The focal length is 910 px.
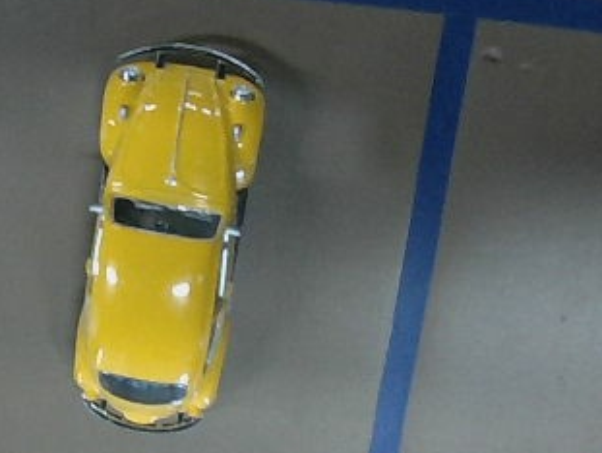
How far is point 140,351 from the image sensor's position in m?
0.28

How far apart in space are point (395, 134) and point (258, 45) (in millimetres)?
52

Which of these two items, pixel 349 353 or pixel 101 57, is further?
pixel 349 353

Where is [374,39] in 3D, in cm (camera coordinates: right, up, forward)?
(2.2, 5.7, 28.5)

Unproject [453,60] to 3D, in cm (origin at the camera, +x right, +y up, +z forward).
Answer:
(4.7, 5.1, 28.7)

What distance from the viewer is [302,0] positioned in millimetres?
281

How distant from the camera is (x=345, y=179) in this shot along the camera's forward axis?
29.7 cm

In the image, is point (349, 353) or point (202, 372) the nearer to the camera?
point (202, 372)

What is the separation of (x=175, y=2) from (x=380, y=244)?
103 millimetres

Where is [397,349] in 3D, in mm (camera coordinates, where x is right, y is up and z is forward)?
(34, -43, 319)

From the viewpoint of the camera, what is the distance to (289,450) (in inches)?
13.09

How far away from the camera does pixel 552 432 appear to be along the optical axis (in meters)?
0.33

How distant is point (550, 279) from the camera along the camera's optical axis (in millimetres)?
309

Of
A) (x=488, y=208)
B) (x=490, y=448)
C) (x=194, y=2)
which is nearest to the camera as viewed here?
(x=194, y=2)

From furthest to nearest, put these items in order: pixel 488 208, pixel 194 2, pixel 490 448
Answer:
pixel 490 448
pixel 488 208
pixel 194 2

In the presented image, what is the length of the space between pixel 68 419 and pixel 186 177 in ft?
0.38

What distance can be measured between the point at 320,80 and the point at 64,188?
92 mm

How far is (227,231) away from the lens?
0.919 feet

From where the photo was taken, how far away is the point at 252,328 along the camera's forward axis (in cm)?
31.5

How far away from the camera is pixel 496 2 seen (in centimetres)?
28.3

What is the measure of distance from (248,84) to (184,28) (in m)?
0.03

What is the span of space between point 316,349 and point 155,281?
7.0cm
